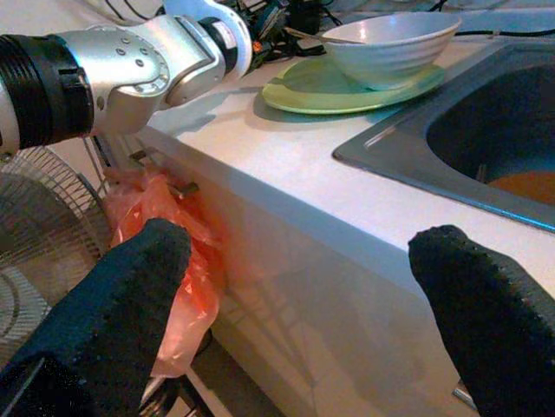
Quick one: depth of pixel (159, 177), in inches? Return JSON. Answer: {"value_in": 19.6}
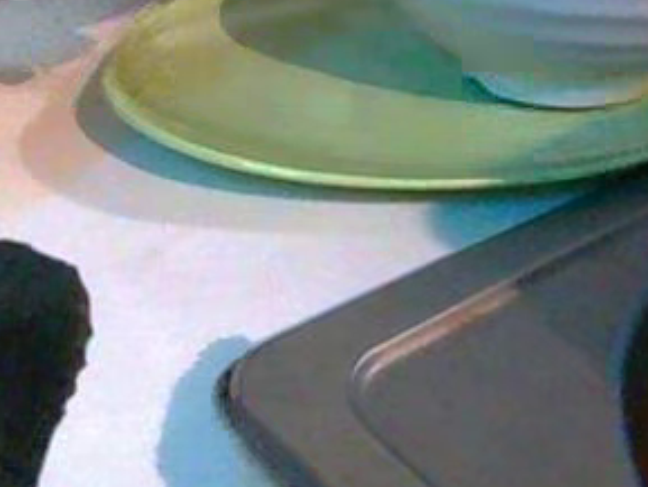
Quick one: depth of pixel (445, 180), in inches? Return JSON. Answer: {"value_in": 9.9}
